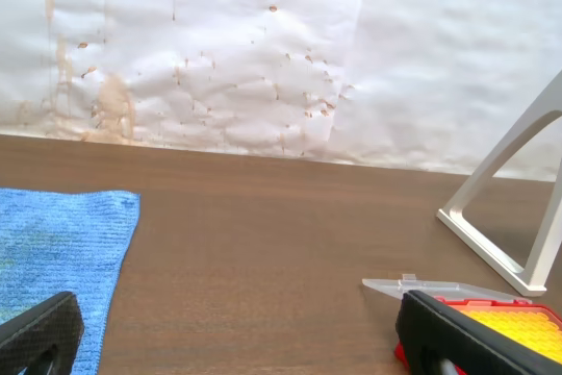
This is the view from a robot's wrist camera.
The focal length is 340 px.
(1) If the robot moves its gripper to the right, does the gripper move toward the tip box at [499, 319]? (yes/no)
Solution: yes
(2) If the gripper moves 10 cm straight forward, do its fingertips undershoot the position level with the stand leg at [553, 221]? (yes/no)
Solution: yes
(3) Would a 30 cm forward shift leave the gripper's fingertips beyond the tip box at [499, 319]? (yes/no)
Solution: yes
(4) If the stand leg at [553, 221] stays put, does the gripper need to shift left to align with it? (yes/no)
Solution: no
(5) which way does the stand leg at [553, 221] move in the image to get to the tip box at [499, 319], up or down?
Solution: down
